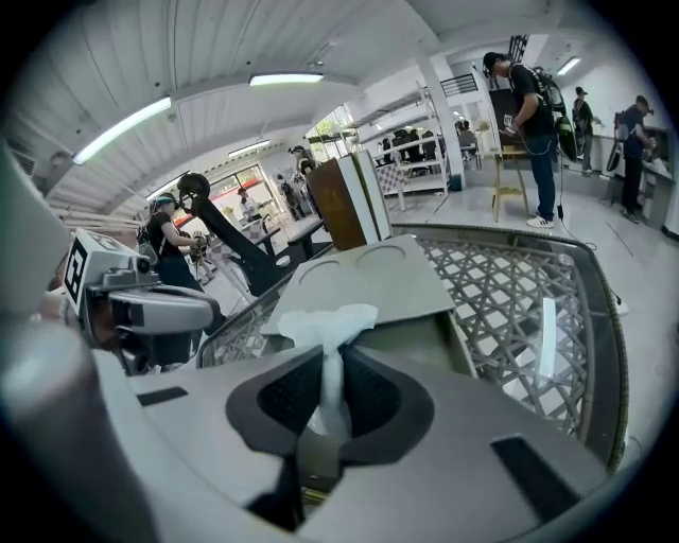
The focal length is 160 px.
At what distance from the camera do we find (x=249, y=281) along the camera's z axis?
2.927 ft

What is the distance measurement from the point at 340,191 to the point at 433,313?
27.4 cm

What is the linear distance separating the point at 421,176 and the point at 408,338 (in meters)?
3.898

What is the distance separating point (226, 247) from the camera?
129.6cm

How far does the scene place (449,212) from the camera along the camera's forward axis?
1.787m

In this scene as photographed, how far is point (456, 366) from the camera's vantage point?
0.117 m

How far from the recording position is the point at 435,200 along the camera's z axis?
2.258m

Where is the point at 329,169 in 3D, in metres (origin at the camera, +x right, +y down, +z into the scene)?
(-0.016, -0.194, 0.284)

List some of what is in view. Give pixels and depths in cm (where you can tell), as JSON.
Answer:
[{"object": "open grey box", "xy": [424, 343], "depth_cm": 15.9}, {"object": "white crumpled tissue", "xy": [329, 325]}]

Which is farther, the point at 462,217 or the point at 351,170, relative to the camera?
the point at 462,217

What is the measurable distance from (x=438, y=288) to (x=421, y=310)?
0.110 feet

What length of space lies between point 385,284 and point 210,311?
0.616 ft

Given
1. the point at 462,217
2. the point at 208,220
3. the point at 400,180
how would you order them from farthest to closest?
the point at 400,180 → the point at 462,217 → the point at 208,220

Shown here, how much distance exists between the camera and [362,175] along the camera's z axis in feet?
0.979

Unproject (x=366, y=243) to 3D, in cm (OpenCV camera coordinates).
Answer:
(6.3, -5.4, 34.7)

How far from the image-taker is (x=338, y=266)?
0.273 meters

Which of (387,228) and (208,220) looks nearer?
(387,228)

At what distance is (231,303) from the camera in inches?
90.14
